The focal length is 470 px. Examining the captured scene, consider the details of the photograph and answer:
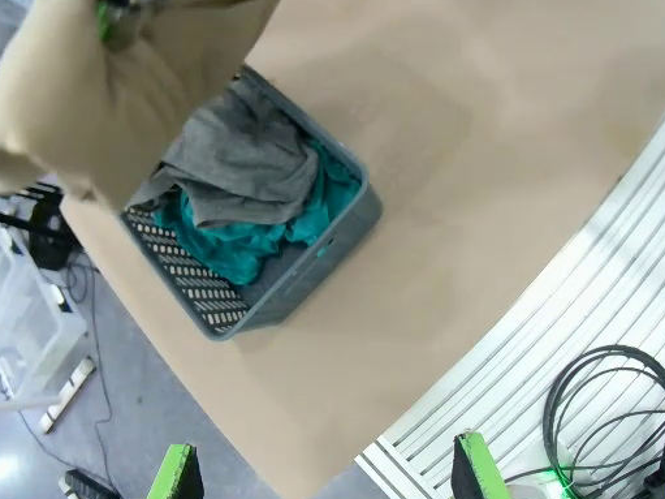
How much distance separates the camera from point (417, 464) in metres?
0.53

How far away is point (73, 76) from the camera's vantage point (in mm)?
206

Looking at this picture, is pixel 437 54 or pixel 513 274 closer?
pixel 513 274

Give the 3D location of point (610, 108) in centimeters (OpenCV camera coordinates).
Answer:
(32.3, -16.5, 46.5)

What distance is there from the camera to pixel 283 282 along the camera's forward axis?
42.2 centimetres

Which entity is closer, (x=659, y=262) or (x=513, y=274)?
(x=513, y=274)

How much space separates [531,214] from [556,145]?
0.09m

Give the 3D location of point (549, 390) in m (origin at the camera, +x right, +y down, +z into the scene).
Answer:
(0.269, 0.169, 0.520)

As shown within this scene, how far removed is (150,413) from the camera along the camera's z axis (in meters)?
1.34

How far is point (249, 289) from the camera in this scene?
566mm

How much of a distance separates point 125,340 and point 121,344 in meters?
0.02

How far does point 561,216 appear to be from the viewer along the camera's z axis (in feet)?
1.55

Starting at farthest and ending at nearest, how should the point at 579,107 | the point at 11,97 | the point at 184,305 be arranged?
1. the point at 579,107
2. the point at 184,305
3. the point at 11,97

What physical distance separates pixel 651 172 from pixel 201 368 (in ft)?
2.18

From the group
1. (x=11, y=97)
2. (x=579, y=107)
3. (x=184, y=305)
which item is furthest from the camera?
(x=579, y=107)

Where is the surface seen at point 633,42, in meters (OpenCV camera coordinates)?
(0.373, -0.258, 0.460)

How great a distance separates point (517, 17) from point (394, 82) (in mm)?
181

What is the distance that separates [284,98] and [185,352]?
13.29 inches

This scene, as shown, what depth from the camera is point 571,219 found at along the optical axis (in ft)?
1.54

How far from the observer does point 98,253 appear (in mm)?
633

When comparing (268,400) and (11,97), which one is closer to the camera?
(11,97)

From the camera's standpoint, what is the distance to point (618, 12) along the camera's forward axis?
18.37 inches

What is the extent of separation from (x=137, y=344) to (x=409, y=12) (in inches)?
49.30
